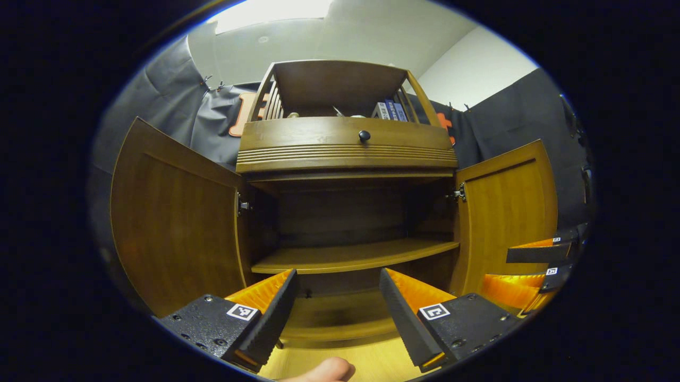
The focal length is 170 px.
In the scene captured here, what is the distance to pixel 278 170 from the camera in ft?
1.024

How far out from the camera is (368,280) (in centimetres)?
60.2

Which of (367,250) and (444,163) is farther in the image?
(367,250)

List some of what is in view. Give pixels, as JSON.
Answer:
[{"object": "bright ceiling light", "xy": [271, 8]}]

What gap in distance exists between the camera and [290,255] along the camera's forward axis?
406 millimetres

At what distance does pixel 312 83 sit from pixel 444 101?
1.180m

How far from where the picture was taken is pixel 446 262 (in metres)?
0.394

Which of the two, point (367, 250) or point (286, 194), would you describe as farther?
point (286, 194)

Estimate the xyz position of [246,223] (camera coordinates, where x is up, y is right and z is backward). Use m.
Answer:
(-0.066, -0.185, -0.303)

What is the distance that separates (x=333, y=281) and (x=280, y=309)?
59.7 cm

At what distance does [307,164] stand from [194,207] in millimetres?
216

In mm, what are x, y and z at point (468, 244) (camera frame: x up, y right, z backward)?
(-139, 315, -306)

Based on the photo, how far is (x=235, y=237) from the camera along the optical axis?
254mm

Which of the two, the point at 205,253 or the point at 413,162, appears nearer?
the point at 205,253

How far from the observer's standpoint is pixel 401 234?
63.7cm

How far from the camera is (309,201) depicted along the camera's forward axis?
618mm

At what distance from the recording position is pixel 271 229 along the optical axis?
477 millimetres

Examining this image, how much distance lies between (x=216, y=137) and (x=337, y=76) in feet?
2.008
